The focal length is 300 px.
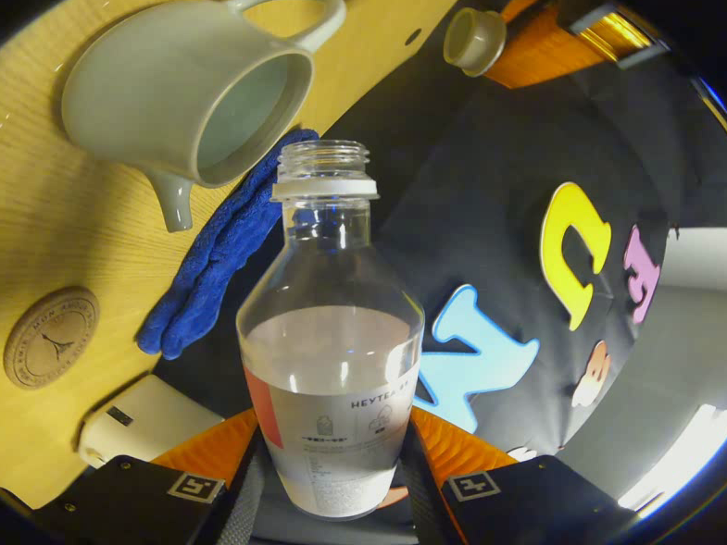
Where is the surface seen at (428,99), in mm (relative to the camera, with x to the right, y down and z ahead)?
(144, -403, 498)

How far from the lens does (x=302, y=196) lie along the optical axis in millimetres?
80

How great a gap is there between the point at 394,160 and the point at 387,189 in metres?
0.06

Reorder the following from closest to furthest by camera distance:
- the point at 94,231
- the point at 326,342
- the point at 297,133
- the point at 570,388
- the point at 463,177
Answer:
the point at 326,342 → the point at 94,231 → the point at 297,133 → the point at 463,177 → the point at 570,388

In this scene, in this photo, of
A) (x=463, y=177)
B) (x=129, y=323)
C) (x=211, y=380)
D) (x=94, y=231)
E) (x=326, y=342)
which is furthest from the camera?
(x=463, y=177)

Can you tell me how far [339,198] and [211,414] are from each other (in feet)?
1.37

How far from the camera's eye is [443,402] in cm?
49.1

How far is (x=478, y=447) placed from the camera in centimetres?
8.8

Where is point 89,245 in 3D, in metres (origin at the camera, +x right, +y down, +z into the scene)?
(-0.155, -0.019, 0.113)

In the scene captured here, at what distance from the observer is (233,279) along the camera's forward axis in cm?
40.9

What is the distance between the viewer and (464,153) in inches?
19.12

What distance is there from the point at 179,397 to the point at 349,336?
40.2cm

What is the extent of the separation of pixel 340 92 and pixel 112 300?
39.3cm

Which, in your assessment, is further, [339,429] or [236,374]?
[236,374]

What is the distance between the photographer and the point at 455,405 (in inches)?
19.76

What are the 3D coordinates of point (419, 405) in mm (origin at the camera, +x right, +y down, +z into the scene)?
(107, 272, 479)

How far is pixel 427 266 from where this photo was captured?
0.46m

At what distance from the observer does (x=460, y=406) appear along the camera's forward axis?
0.51 meters

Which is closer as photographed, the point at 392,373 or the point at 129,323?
the point at 392,373

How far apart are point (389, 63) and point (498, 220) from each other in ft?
1.24

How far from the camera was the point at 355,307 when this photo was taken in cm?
8.2

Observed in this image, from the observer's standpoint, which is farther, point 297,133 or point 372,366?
point 297,133

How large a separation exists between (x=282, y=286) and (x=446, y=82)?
637mm
